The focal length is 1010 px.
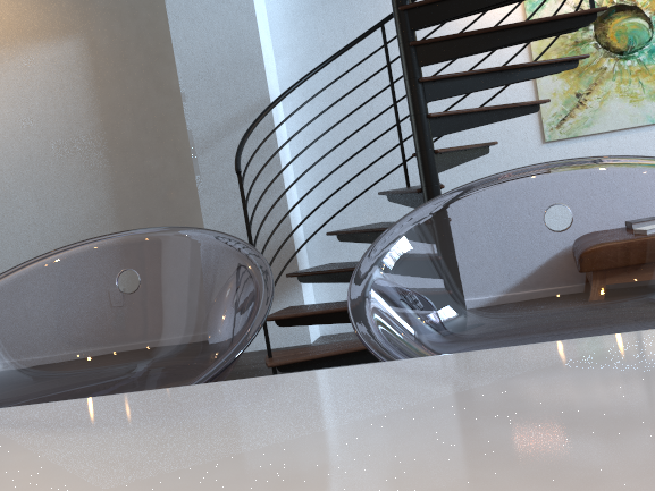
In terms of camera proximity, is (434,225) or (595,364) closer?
(595,364)

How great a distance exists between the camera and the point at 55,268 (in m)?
1.55

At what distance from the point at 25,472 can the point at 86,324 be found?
0.80 meters

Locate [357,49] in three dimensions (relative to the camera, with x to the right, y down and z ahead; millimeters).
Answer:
(195, -1311, 6730)

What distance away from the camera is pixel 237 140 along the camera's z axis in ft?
21.8

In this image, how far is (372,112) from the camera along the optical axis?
675cm

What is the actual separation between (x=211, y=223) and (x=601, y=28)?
2.80 meters

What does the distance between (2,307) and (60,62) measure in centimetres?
601

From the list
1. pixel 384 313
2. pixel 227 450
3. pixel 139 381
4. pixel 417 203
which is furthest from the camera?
pixel 417 203

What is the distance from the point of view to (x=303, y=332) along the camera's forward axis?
668cm

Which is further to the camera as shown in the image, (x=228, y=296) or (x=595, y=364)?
(x=228, y=296)

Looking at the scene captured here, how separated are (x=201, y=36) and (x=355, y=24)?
1.03m

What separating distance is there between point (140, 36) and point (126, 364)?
5838mm

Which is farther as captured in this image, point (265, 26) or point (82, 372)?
point (265, 26)

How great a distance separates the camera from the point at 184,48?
21.9 ft

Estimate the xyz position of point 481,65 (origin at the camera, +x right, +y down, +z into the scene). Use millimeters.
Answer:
(1002, -1173, 6575)

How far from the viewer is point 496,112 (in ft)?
18.3

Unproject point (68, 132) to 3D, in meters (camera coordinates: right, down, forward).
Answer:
(-1.87, -0.82, 7.21)

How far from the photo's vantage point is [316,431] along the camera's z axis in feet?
2.43

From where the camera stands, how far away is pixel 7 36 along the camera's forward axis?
285 inches

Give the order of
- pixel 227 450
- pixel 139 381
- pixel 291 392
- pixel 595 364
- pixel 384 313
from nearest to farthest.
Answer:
1. pixel 227 450
2. pixel 595 364
3. pixel 291 392
4. pixel 384 313
5. pixel 139 381

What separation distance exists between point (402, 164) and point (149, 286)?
15.6 ft

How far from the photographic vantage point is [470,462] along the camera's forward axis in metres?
0.61
